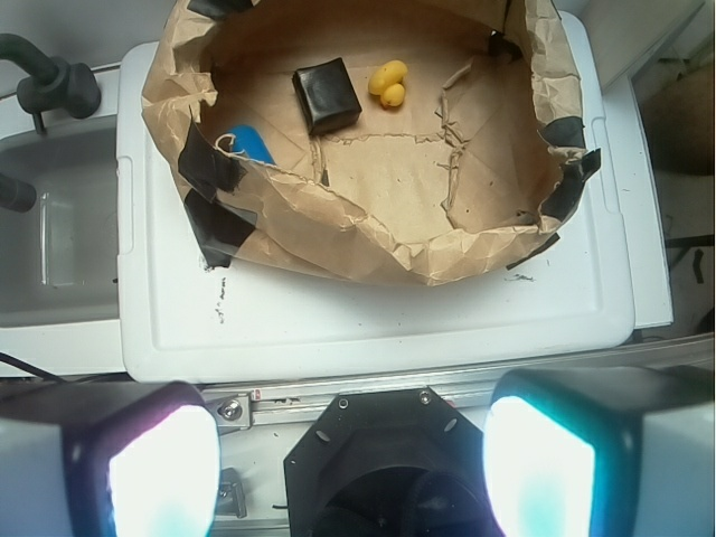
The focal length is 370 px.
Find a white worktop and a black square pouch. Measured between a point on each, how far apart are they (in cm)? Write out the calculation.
White worktop: pixel (336, 324), depth ~ 28.3 cm
Black square pouch: pixel (327, 96), depth ~ 27.9 cm
Offset in the image plane ~ 17.5 cm
Depth offset = 28.3 - 27.9 = 0.4 cm
Straight-line distance = sqrt(offset in the image plane**2 + depth offset**2) = sqrt(17.5**2 + 0.4**2) = 17.5 cm
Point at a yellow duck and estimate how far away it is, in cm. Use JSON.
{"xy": [386, 82], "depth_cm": 28.5}
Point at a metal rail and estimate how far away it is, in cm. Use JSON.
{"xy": [302, 399], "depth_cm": 27.9}
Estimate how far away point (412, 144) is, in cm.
29.9
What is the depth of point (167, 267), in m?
0.29
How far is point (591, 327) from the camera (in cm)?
27.8
